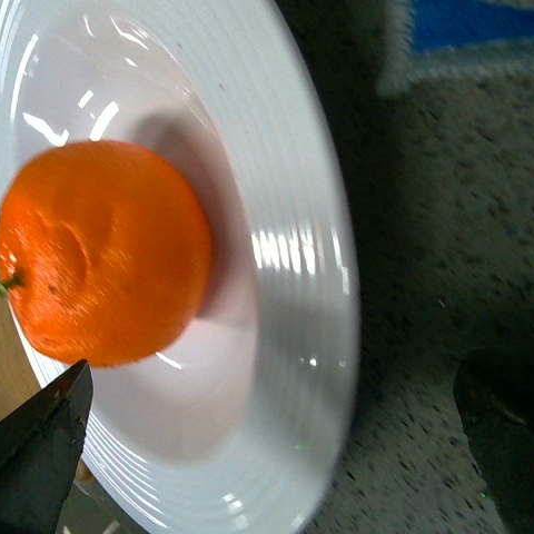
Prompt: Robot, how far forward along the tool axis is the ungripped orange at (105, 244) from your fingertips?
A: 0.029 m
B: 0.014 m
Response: A

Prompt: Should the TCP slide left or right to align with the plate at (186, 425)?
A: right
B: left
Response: B

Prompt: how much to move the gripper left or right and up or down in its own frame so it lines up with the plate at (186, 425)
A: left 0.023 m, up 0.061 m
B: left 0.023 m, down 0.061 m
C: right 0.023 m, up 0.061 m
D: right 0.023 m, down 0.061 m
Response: B

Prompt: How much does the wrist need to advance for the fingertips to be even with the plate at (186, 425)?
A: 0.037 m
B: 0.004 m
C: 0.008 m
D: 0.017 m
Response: A

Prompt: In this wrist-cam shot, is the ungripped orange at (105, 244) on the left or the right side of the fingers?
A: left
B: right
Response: A

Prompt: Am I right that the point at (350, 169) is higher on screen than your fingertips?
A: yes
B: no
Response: A

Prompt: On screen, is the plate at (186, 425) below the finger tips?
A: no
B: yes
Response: B

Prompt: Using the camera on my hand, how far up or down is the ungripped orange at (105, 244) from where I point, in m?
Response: up 0.018 m

